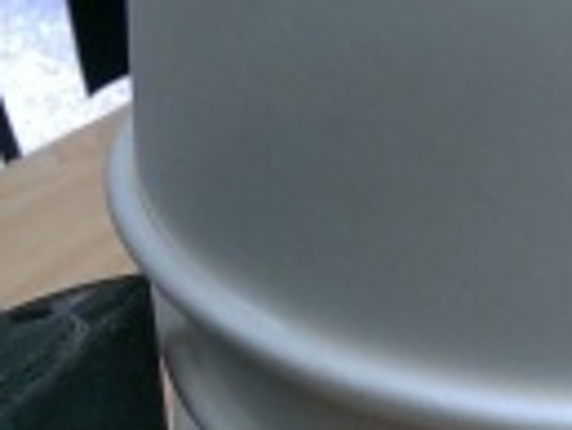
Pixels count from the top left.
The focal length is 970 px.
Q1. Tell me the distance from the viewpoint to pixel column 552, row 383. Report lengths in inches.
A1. 2.7 inches

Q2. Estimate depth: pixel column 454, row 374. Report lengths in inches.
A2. 2.8 inches

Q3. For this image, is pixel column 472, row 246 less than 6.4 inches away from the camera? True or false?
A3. true

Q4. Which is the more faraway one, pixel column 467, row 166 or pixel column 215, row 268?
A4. pixel column 215, row 268

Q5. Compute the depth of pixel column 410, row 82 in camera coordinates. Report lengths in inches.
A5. 2.5 inches

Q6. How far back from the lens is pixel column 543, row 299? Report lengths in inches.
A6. 2.6 inches

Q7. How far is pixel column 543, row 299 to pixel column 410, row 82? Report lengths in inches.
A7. 0.7 inches

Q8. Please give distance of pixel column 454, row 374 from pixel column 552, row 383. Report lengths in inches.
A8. 0.3 inches

